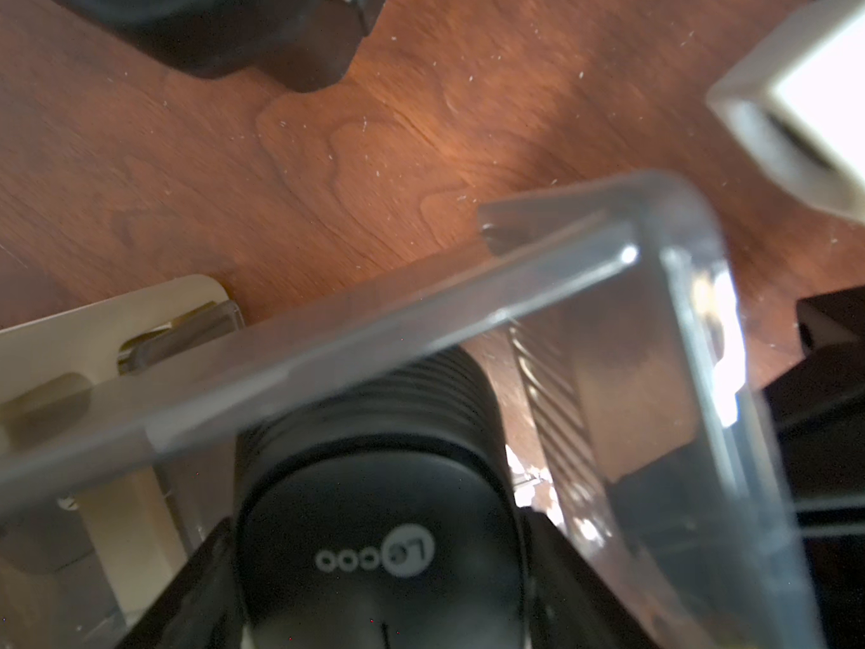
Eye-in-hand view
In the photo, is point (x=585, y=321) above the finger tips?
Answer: Yes.
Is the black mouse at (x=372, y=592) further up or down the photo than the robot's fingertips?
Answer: Down.
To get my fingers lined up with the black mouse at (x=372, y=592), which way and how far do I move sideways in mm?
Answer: Left by 3 millimeters.
